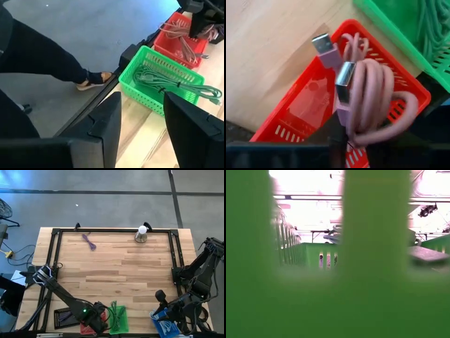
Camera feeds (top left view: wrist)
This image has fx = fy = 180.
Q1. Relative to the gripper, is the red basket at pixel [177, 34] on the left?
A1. No.

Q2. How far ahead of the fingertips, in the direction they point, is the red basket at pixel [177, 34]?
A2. Roughly 37.7 cm.

